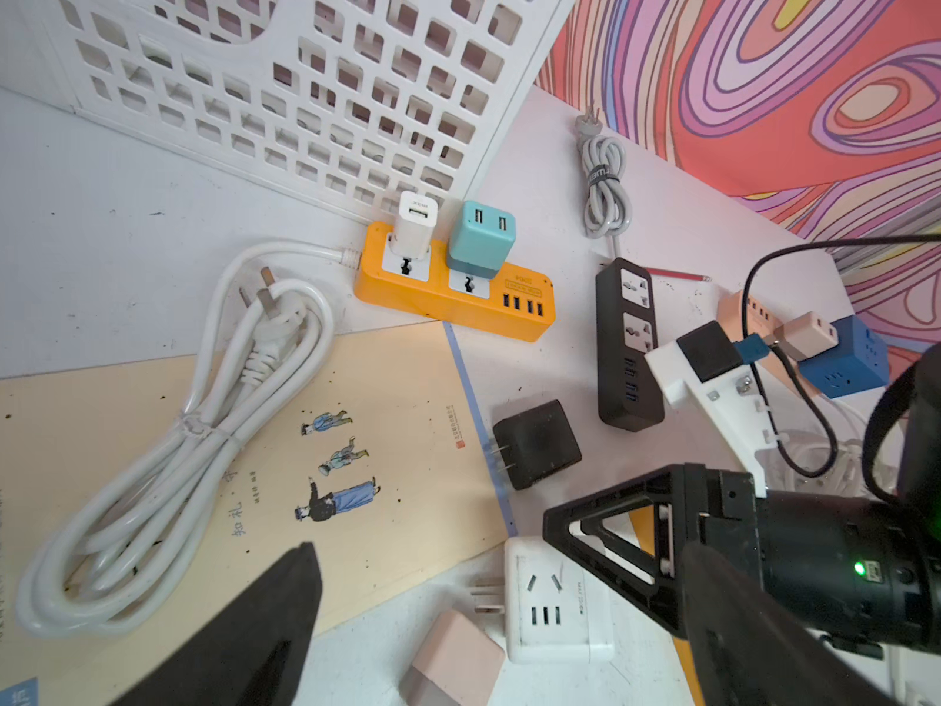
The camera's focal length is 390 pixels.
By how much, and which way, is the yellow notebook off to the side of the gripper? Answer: Left 20.5 centimetres
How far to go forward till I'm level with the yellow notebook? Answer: 10.6 centimetres
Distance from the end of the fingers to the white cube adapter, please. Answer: 15.8 centimetres
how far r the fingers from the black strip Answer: 29.5 centimetres
